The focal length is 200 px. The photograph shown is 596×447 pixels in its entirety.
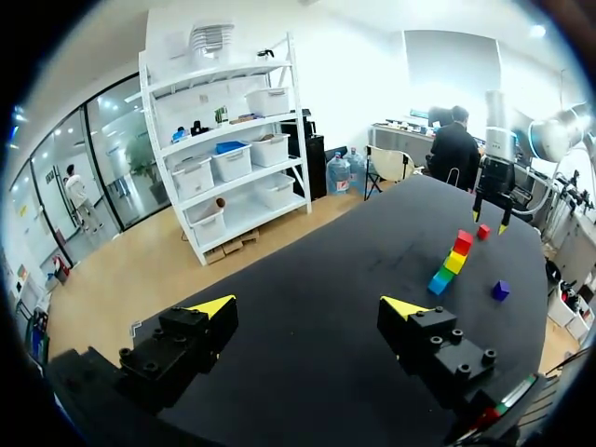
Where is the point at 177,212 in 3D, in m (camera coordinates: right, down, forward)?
(-0.893, -0.103, 1.141)

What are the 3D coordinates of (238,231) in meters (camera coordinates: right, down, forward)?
(-0.539, 0.030, 1.497)

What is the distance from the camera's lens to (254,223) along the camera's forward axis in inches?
61.90

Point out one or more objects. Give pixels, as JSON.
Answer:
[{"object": "purple cube", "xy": [500, 290]}]

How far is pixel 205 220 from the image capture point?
1.29m

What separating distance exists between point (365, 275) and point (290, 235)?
131.3 cm

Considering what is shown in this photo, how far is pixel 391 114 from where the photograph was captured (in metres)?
2.65

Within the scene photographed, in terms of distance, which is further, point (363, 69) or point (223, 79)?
point (363, 69)

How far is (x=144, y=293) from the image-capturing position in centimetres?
114.6

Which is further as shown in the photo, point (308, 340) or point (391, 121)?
point (391, 121)

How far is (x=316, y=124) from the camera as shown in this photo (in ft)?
6.74

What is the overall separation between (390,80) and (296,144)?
233.2cm

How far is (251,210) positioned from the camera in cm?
170.2

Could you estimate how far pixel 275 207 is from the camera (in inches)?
65.99

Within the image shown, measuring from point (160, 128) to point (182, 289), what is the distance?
131.2 cm

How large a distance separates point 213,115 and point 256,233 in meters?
1.13

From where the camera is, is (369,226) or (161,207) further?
(161,207)

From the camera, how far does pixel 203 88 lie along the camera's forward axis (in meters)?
1.19
